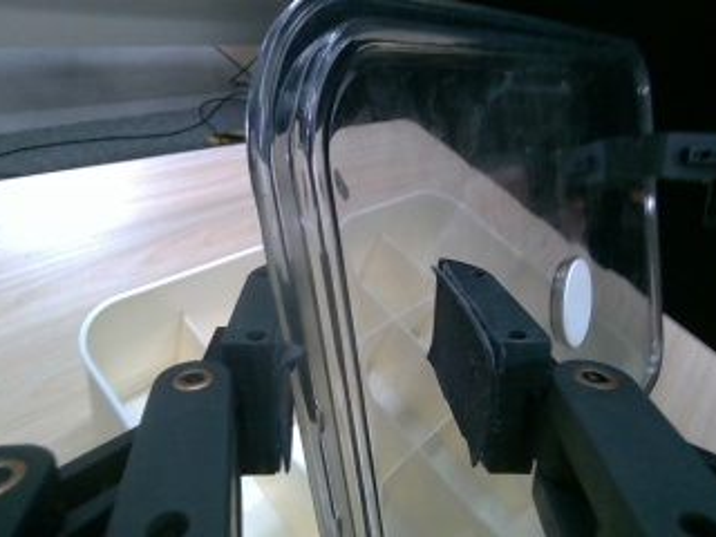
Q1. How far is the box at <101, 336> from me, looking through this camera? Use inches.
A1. Looks like 8.2 in.

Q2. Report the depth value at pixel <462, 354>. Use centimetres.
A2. Roughly 8.8 cm from the viewpoint.

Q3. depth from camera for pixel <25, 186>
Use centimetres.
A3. That's 33.3 cm.

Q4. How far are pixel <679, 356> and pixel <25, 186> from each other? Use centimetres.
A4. Somewhere around 59.9 cm.

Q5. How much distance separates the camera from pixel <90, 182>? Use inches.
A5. I'd say 14.2 in.

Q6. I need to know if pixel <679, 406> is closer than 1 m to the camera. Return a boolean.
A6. true

